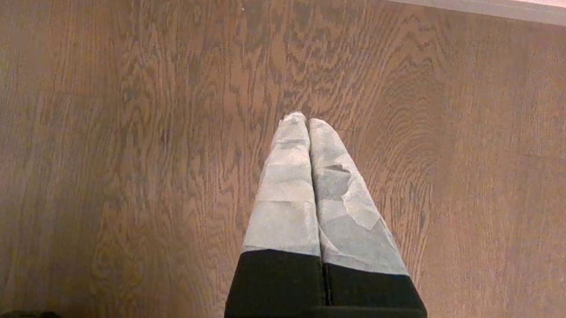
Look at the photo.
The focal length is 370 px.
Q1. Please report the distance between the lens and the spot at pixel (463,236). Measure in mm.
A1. 572

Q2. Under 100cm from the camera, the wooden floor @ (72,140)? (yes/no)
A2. Yes

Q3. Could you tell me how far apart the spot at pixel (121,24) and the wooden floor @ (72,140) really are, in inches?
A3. 7.4

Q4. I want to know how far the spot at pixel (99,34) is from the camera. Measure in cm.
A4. 54.3

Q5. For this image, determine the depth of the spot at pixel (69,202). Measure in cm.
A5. 54.1

